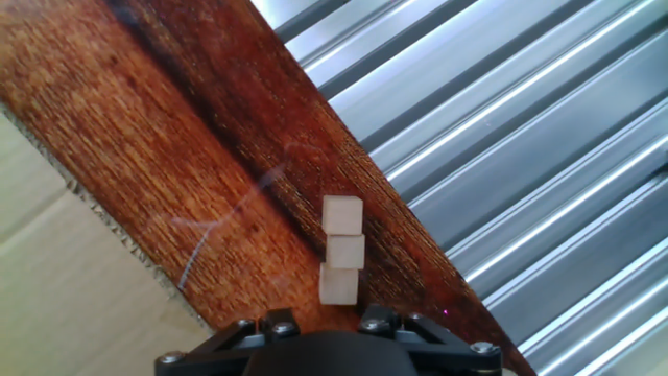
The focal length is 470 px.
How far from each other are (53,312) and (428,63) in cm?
25.2

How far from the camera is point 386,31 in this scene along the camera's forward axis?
0.277 meters

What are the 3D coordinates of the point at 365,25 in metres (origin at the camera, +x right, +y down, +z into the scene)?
(0.017, -0.092, 0.275)

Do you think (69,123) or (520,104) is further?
(520,104)

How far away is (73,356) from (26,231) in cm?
7.2

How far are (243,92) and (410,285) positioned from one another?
0.151m

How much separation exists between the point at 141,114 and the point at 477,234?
0.685 ft

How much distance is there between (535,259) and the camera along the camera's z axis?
0.296 meters

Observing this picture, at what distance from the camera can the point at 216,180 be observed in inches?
10.57

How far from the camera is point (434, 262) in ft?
0.944

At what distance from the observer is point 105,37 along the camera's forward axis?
257mm

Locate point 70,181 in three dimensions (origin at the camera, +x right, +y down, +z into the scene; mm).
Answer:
(-144, -1, 256)

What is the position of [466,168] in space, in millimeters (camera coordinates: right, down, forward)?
(79, -9, 288)

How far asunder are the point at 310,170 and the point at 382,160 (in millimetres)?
44

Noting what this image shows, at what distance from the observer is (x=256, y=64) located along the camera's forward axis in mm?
268

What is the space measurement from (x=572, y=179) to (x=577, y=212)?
21mm

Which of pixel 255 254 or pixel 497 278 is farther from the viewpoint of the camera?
pixel 497 278

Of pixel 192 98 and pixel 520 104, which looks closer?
pixel 192 98

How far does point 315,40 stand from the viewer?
0.892 ft

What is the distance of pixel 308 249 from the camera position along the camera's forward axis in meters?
0.277

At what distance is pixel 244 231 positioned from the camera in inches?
10.71
